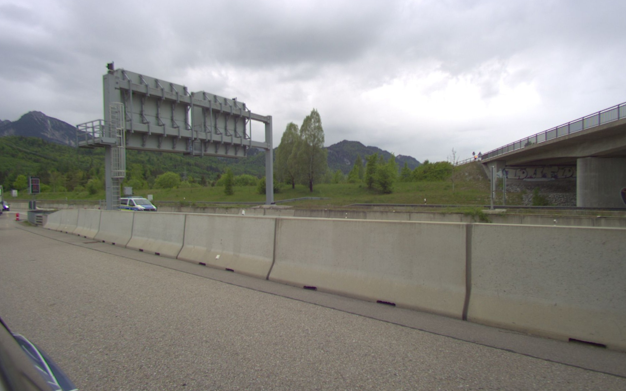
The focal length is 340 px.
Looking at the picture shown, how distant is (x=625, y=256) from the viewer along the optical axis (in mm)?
3353

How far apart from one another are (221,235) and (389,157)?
65.9 meters

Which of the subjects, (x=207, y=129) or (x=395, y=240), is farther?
(x=207, y=129)

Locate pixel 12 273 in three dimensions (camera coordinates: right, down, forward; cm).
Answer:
(-625, 158, 706)

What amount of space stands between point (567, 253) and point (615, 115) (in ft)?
108

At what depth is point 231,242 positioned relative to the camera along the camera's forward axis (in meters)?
7.36

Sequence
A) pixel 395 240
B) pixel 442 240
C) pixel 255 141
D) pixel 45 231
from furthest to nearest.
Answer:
pixel 255 141 → pixel 45 231 → pixel 395 240 → pixel 442 240

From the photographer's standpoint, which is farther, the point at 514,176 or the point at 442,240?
the point at 514,176

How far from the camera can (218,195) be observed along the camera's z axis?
239ft

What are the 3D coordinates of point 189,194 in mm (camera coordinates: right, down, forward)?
(-28510, -188, 78405)

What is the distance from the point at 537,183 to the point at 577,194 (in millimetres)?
11572

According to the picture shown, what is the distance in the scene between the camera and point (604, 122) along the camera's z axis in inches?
1118

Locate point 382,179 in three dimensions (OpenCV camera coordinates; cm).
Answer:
(1170, -261, 5717)

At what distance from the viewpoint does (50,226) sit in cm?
1953

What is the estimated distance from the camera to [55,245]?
39.2ft

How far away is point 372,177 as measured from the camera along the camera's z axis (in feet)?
193

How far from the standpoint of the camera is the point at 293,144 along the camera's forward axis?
6868 cm

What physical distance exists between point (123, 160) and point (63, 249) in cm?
1097

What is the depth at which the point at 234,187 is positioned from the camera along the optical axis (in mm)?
79374

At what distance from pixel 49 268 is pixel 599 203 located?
4336 centimetres

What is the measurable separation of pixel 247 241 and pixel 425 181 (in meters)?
62.4

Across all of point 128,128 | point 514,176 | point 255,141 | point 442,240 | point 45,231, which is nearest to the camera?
point 442,240

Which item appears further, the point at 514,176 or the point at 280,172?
the point at 280,172
